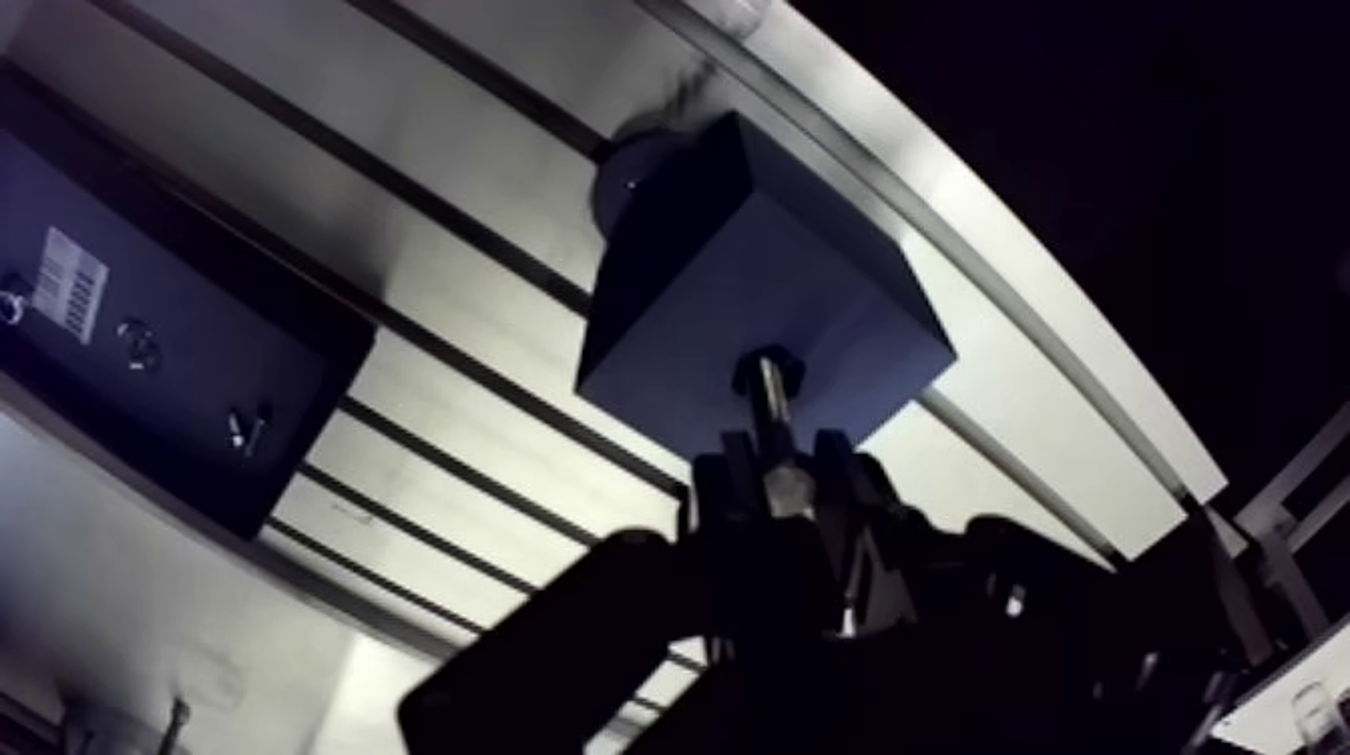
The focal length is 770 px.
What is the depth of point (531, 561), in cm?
35.4
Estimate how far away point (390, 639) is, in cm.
38.5
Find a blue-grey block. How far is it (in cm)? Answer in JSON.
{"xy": [748, 266], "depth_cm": 18.3}
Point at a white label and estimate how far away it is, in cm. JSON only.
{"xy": [73, 274], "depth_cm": 26.0}
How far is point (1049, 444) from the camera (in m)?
0.300
